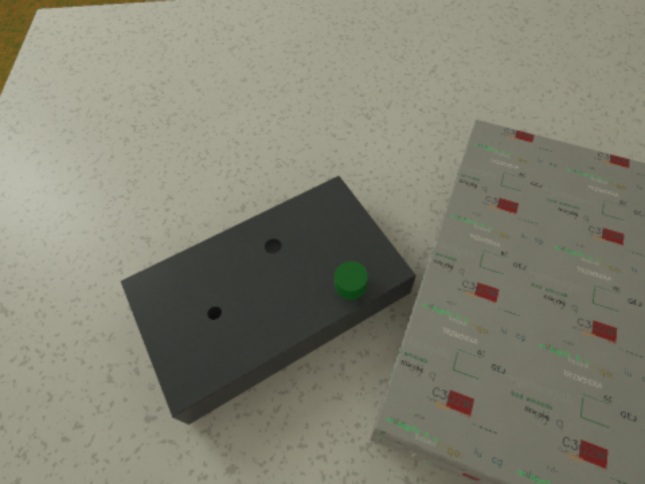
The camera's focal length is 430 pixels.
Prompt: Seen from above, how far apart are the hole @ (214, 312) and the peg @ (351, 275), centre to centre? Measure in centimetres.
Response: 9.1

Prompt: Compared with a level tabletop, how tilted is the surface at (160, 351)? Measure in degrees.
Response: 0

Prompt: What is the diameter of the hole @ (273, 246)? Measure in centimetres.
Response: 1.2

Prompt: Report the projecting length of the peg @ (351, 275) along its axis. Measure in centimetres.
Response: 1.4

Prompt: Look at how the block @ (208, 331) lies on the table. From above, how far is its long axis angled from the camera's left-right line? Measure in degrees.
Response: 30

